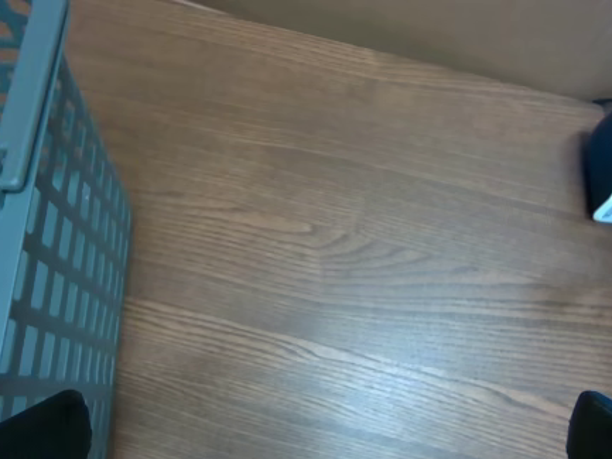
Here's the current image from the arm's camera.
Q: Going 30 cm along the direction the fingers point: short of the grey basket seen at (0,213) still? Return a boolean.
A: False
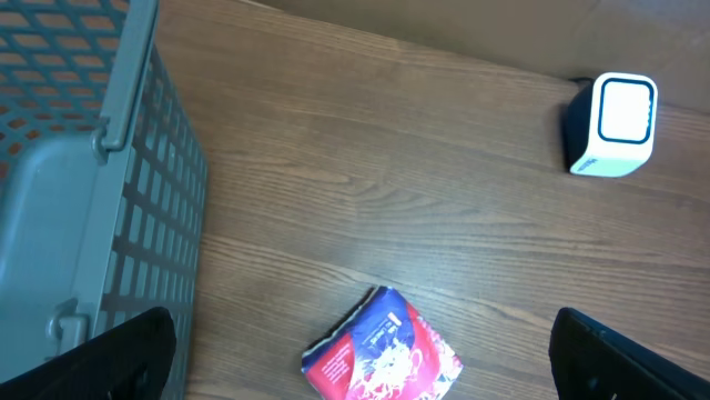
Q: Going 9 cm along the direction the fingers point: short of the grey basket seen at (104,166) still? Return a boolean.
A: True
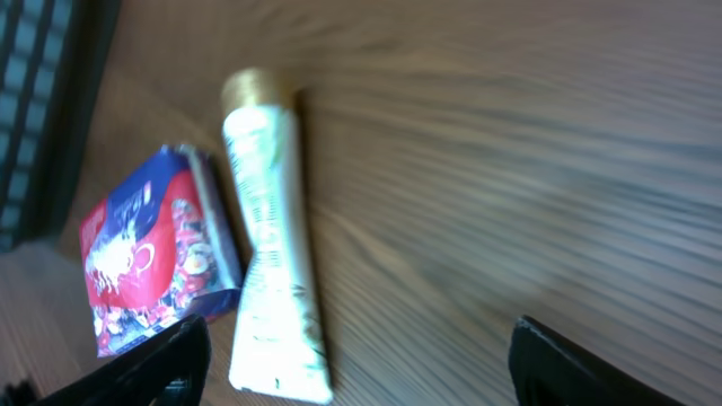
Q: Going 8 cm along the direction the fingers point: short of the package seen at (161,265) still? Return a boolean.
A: True
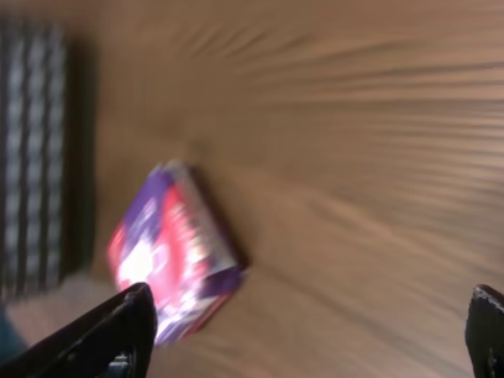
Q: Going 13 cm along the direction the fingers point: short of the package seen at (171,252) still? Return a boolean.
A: True
